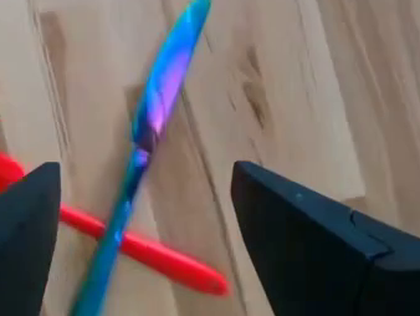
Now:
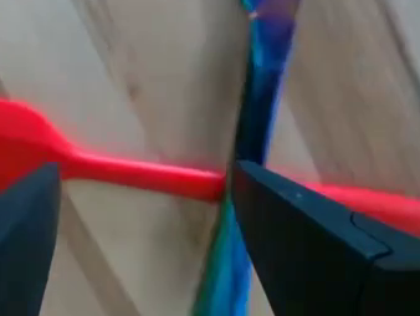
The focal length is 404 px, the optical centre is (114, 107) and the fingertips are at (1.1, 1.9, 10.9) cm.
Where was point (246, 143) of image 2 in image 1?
[119, 209]
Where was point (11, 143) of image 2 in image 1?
[2, 179]
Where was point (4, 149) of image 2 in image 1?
out of view
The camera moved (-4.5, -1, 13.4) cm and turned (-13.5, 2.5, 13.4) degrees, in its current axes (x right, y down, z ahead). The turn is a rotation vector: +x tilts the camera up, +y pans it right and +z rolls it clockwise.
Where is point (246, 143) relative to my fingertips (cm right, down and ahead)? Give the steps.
In image 1: (119, 209)
Lens distortion: small
Corrected for the turn = (119, 209) rotated by (13.5, -2.5, -13.4) degrees = (113, 111)
Disparity in x = 113 - 246 = -133 px
Pixels from centre = 113 - 114 = -1 px
Depth = (focal length * move right - pixels from centre * move ahead) / disparity = (404 * (-4.5) - (-1) * 13.4) / (-133) = (-1818 - (-13.4)) / (-133) = -1804.6 / (-133) = 13.6 cm
Right of the camera = (x - centre x) * depth / focal length = (246 - 114) * 13.6 / 404 = 4.4 cm
Down from the camera = (y - centre y) * depth / focal length = (143 - 107) * 13.6 / 404 = 1.2 cm
Offset = (right, down, depth) - fingertips = (4.4, 1.2, 13.6) - (1.1, 1.9, 10.9) = (3.3, -0.7, 2.7) cm
Between the fingers? no
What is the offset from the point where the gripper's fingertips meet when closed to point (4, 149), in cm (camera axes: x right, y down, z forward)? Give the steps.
In image 1: out of view, so can't triangulate
Depth by eye ~ 14.6 cm
Right of the camera = (x - centre x) * depth / focal length = (4 - 114) * 14.6 / 404 = -4.0 cm
Down from the camera = (y - centre y) * depth / focal length = (149 - 107) * 14.6 / 404 = 1.5 cm
Offset = (right, down, depth) - fingertips = (-4.0, 1.5, 14.6) - (1.1, 1.9, 10.9) = (-5.1, -0.4, 3.7) cm
Between the fingers? no
